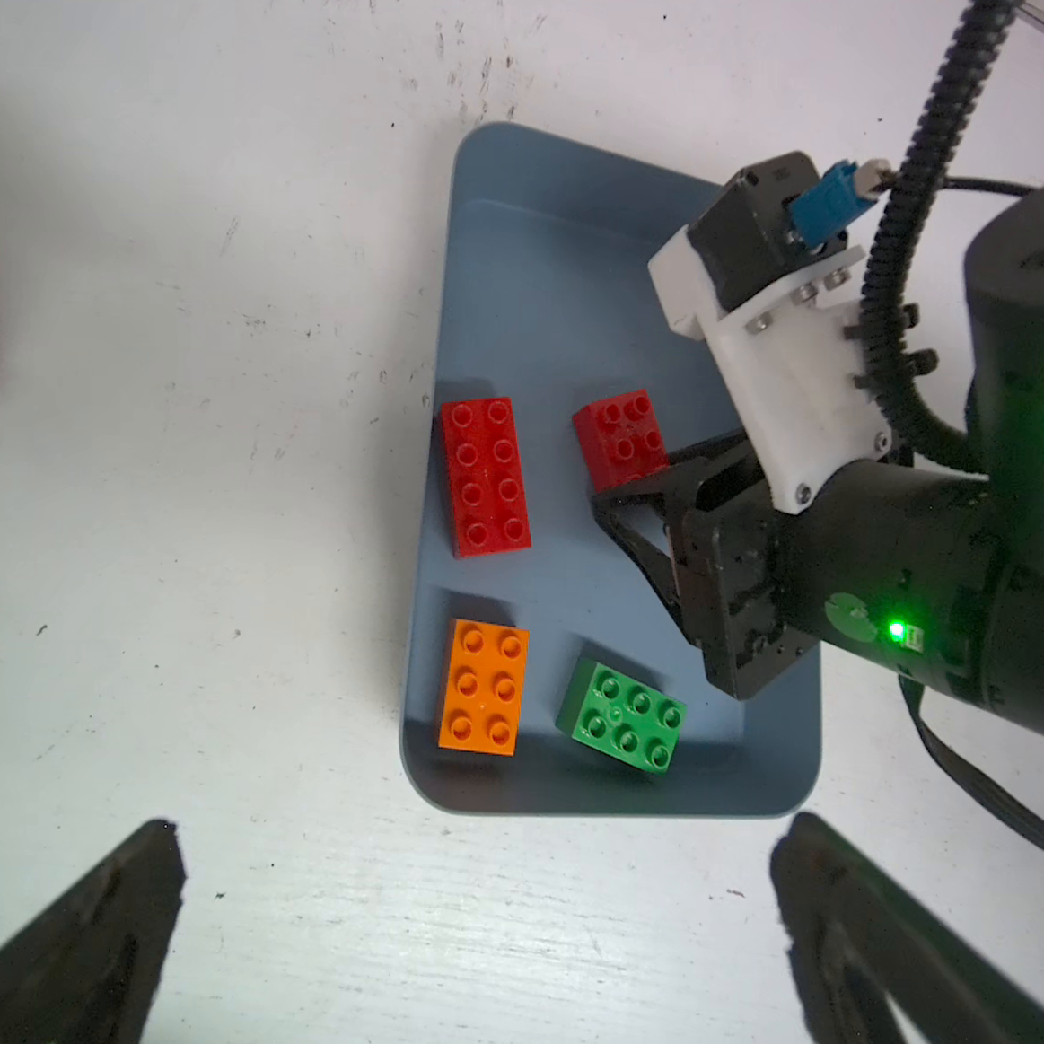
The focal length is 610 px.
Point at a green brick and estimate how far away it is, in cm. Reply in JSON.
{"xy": [616, 716], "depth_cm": 26.0}
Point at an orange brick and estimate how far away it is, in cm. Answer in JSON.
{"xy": [490, 649], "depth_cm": 25.0}
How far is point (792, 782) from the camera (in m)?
0.266
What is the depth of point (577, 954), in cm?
26.3
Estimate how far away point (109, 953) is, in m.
0.077
